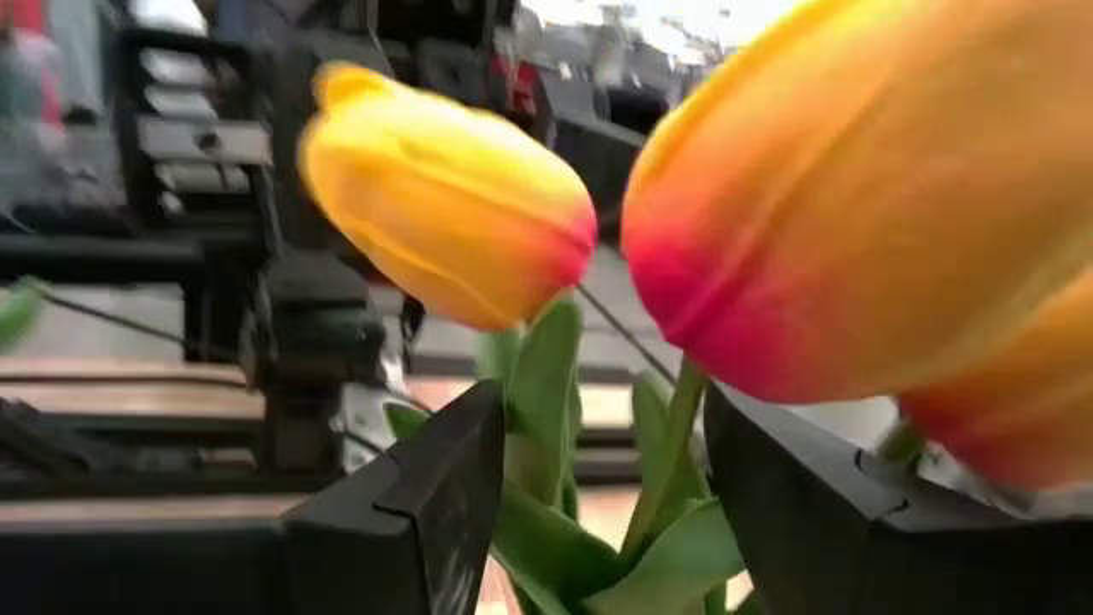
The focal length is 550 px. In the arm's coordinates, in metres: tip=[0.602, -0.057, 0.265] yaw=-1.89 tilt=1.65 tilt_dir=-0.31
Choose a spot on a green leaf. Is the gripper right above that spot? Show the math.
Green leaf: pixel (692, 561)
Spot straight below the gripper: (582, 495)
Offset right in the image: about 0.022 m
Offset up in the image: about -0.013 m
Image right, in the arm's axes = (cos(yaw), sin(yaw)) = (cos(-1.89), sin(-1.89)) = (-0.314, -0.949)
Image up, in the arm's axes = (-sin(yaw), cos(yaw)) = (0.949, -0.314)
Move = offset right * image right + offset up * image up = 0.022 * (-0.314, -0.949) + (-0.013) * (0.949, -0.314) = (-0.019, -0.017) m
Goal = tip + move = (0.602, -0.057) + (-0.019, -0.017) = (0.583, -0.074) m
Distance to move = sqrt((-0.019)^2 + (-0.017)^2) = 0.025 m
Lined up (within 0.02 m)? 0.025 >= 0.02, so no
